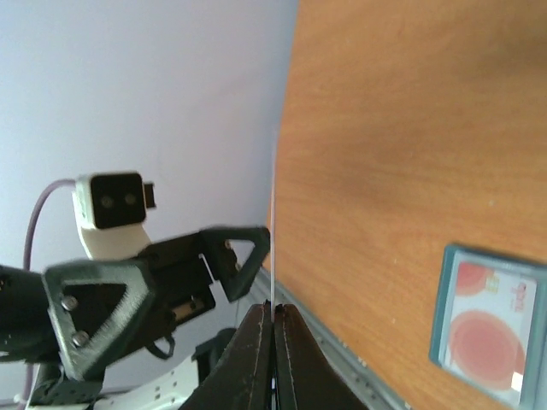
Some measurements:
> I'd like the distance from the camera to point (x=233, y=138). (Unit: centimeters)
71.1 cm.
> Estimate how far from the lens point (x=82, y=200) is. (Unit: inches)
9.2 in.
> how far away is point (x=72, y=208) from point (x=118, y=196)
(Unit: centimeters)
44.8 cm.
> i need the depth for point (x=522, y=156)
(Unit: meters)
0.241 m.
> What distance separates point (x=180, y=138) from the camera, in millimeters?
674 mm.
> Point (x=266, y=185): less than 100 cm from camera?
Yes.
